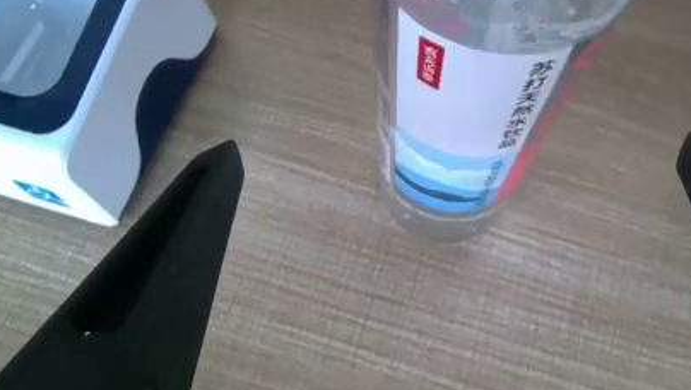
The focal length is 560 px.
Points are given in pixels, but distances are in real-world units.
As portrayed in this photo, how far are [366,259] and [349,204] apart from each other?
0.026 meters

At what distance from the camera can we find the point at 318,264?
0.802 feet

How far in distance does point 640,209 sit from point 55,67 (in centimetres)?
24.5

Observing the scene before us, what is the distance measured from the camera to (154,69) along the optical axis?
0.247m

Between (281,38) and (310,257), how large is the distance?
0.368 feet

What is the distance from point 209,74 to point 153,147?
45mm

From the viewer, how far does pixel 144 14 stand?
0.229 m

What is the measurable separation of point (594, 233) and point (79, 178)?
21.1 cm

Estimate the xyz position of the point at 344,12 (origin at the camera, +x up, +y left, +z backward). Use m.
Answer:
(0.093, 0.000, -0.284)

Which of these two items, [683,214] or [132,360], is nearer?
[132,360]

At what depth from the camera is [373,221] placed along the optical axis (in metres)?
0.248

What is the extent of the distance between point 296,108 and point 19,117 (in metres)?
0.109

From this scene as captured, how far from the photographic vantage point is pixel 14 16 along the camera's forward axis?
222 mm

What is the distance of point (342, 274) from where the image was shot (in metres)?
0.242

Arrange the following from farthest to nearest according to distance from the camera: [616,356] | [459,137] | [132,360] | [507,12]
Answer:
1. [616,356]
2. [459,137]
3. [507,12]
4. [132,360]

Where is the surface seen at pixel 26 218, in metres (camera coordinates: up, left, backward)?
(-0.010, 0.139, -0.264)

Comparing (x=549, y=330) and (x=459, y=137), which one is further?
(x=549, y=330)

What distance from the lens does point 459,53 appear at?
11.7 centimetres

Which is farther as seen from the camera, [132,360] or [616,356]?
[616,356]

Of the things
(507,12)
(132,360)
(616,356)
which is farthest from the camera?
(616,356)

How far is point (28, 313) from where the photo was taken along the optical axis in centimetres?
25.0

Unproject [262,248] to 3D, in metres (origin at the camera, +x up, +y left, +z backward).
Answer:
(-0.023, 0.035, -0.249)

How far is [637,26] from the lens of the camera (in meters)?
0.267
